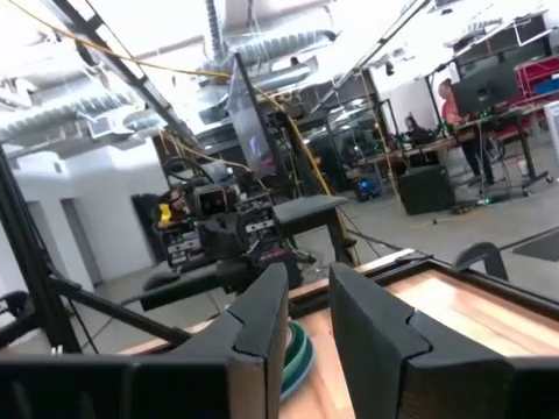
1. Estimate the camera's range to point (368, 126).
The depth is 5.56 metres.
2. Ranking point (459, 49) and point (4, 93) by distance from the camera, which comes out farther?
Farther: point (459, 49)
3. camera to point (358, 376) longer than camera to point (119, 243)? Reply YES or NO.
NO
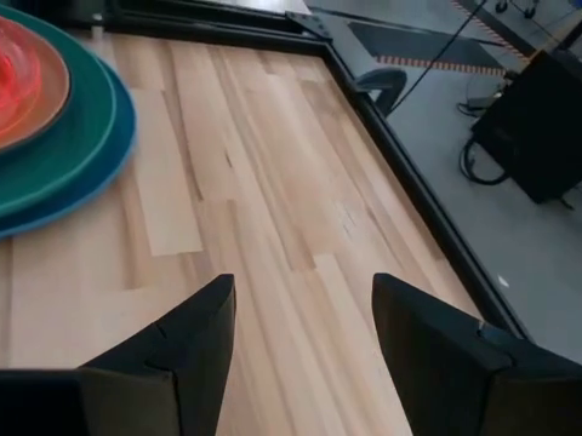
4. Estimate the camera's range to point (300, 165).
The depth is 0.43 metres.
5. Ranking point (369, 35) and point (40, 365) by distance from the camera, which comes out farther?
Farther: point (369, 35)
6. camera to point (429, 204) longer than camera to point (353, 403)? Reply YES or NO.
YES
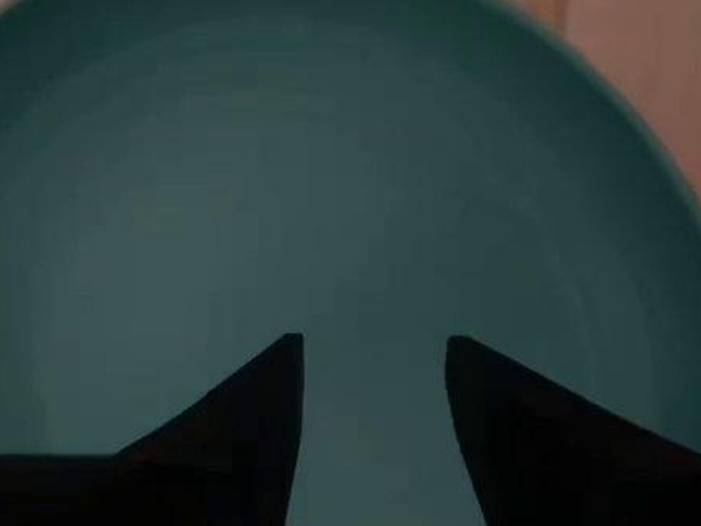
7. Estimate the camera's range to point (333, 220).
The depth is 0.15 metres.
8. camera to point (57, 436) longer than camera to point (401, 171)? Reply YES or NO.
YES
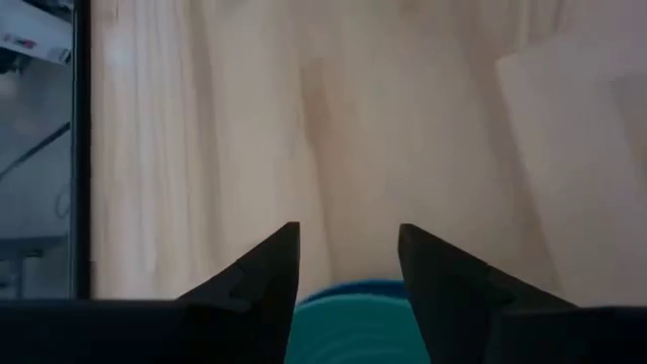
9. Estimate the camera's range to point (559, 24).
The depth is 0.19 metres.
10. camera to point (292, 237) longer than camera to point (413, 68)? Reply YES or NO.
NO
